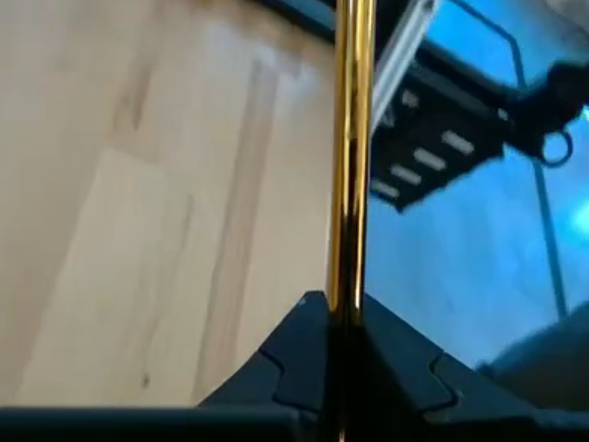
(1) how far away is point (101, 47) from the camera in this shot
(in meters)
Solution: around 0.356 m
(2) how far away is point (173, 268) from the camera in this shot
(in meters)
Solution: around 0.323 m
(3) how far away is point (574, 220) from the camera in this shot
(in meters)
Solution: around 2.373 m
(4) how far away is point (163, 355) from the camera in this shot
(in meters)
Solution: around 0.297 m
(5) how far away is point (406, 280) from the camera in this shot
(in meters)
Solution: around 1.612 m
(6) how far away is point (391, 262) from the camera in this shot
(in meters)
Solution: around 1.603 m
